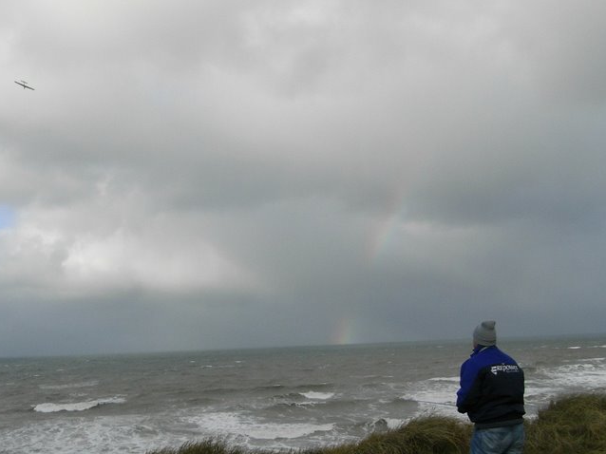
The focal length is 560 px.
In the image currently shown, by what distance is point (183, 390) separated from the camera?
117 ft

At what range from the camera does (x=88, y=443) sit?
1682cm

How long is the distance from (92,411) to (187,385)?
1502 cm

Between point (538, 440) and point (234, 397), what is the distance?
23.7 meters

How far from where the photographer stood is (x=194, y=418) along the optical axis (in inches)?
871

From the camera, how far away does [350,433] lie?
55.5ft

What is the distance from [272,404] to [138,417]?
6868 millimetres

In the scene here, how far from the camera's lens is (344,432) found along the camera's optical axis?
56.5ft

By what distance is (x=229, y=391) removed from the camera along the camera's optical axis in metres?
34.2

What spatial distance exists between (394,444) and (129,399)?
2694 centimetres

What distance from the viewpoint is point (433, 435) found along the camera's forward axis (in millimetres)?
8231

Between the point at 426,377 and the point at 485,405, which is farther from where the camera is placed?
the point at 426,377

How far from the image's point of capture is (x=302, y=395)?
30602mm

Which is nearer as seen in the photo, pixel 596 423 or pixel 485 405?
pixel 485 405

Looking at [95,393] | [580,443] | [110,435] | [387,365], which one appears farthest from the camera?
[387,365]

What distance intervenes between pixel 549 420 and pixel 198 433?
36.9 ft

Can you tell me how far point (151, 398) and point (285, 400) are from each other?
8.44 meters

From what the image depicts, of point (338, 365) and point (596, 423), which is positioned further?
point (338, 365)

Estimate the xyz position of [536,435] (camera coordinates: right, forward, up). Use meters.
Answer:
(3.77, 9.27, -3.43)

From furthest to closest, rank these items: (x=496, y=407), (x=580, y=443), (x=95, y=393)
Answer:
1. (x=95, y=393)
2. (x=580, y=443)
3. (x=496, y=407)

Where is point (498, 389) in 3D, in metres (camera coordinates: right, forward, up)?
(1.85, 5.44, -1.58)

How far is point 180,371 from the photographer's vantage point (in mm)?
60549

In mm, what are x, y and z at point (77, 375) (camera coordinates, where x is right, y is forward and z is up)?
(-25718, 60640, -17077)
